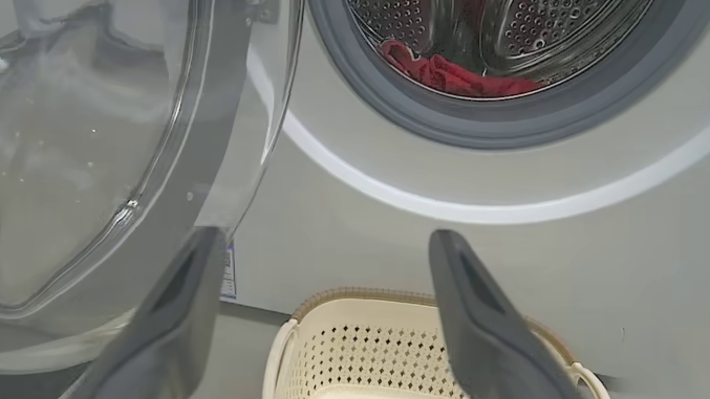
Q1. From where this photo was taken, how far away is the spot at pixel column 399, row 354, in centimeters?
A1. 55.2 centimeters

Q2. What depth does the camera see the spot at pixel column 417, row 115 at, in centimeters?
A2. 45.7 centimeters

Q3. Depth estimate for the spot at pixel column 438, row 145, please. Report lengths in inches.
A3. 18.6 inches

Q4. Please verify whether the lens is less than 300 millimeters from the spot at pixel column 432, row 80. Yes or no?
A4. No

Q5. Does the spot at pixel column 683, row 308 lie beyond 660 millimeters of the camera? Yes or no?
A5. No

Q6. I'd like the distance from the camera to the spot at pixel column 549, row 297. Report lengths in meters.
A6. 0.542 meters

